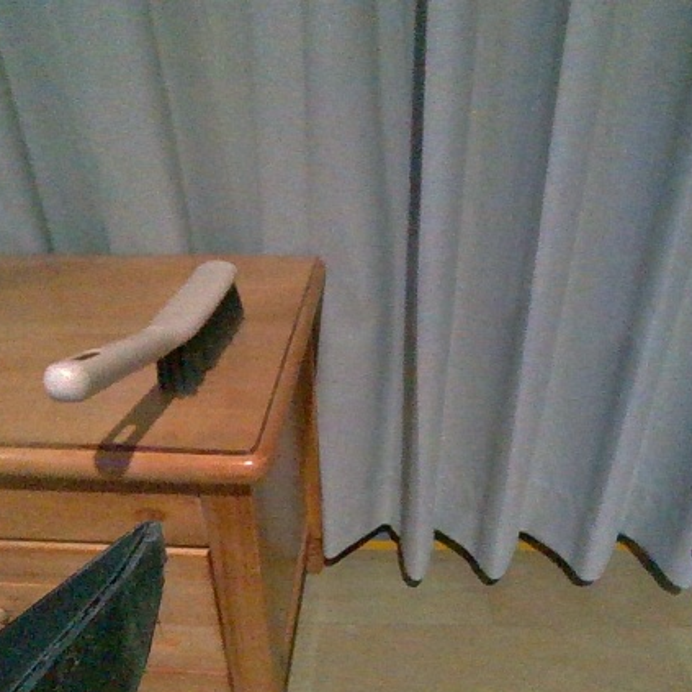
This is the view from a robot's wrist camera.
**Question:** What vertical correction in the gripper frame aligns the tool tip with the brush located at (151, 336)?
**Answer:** Down 119mm.

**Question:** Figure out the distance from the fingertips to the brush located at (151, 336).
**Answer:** Roughly 395mm.

